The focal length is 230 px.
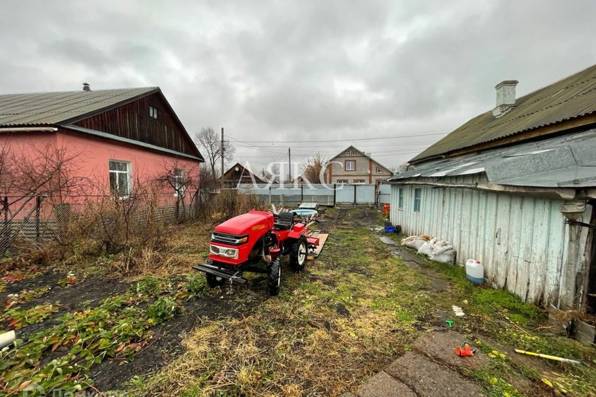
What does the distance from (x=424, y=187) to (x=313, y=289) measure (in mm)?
5089

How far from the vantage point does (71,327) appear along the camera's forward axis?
256cm

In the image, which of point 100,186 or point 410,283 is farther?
point 100,186

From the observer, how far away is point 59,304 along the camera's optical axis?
126 inches

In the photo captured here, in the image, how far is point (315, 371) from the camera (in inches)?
80.1

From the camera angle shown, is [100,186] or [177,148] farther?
[177,148]

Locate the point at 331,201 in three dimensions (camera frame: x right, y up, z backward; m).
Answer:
(2.53, -0.26, -17.22)

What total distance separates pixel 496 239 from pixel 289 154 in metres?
30.3

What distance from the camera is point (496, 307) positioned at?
10.4ft

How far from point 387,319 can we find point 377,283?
3.97 ft

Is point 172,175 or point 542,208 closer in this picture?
point 542,208

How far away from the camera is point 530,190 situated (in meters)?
2.82

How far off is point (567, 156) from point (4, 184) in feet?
35.6

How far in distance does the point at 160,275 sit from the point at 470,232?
6047 mm

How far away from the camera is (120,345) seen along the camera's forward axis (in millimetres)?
2334

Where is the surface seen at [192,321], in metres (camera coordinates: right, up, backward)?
(-1.32, -1.53, -2.82)

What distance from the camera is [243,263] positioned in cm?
336

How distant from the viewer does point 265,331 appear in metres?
2.60

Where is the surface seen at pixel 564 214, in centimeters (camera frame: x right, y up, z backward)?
(292, -17, -248)

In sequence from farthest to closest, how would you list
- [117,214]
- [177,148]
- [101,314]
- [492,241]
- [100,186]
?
1. [177,148]
2. [100,186]
3. [117,214]
4. [492,241]
5. [101,314]

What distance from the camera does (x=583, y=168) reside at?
2.57 m

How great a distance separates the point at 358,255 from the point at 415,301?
7.70 ft

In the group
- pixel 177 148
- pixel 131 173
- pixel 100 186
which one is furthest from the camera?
pixel 177 148
